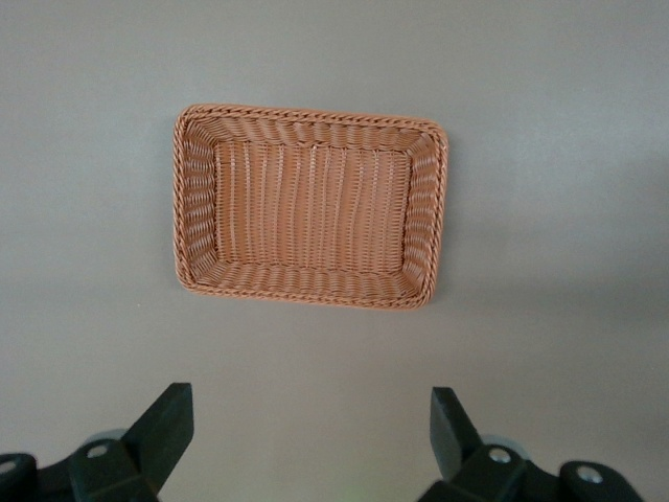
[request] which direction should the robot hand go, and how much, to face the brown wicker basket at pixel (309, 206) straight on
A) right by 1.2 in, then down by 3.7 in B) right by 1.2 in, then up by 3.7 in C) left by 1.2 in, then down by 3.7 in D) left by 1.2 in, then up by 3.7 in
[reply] D)
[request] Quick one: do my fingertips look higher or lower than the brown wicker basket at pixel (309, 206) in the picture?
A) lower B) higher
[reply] A)
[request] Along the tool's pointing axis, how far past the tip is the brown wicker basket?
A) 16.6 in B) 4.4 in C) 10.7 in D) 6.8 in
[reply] A)
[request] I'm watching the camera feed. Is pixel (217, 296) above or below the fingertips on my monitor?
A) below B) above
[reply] B)
